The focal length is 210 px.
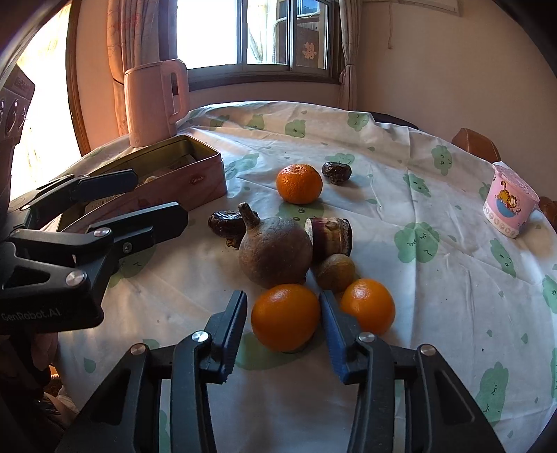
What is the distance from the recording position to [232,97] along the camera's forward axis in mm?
1180

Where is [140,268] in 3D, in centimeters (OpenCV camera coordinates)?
(-11.8, 2.4, 15.0)

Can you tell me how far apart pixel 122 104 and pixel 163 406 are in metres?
1.20

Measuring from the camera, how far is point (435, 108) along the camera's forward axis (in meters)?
1.45

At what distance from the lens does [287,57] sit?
4.434ft

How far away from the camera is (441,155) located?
283mm

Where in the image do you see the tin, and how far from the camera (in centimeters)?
[164,181], 17.5 centimeters

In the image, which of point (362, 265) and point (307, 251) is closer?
point (307, 251)

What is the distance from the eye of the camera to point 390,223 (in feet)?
0.64

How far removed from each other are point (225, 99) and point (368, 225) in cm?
140.4

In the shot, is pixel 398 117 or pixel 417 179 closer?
pixel 417 179

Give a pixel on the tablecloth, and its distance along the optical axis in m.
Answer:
(400, 195), 0.232 m

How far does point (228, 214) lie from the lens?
0.547ft

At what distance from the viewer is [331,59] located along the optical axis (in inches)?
62.32

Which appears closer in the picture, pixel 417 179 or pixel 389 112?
pixel 417 179

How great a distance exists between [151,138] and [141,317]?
1.556 ft

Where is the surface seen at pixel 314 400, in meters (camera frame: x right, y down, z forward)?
(0.018, 0.085, 0.089)

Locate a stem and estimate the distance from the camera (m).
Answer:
(249, 215), 0.127 m

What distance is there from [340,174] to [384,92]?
7.932ft

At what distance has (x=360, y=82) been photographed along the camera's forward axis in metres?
1.85
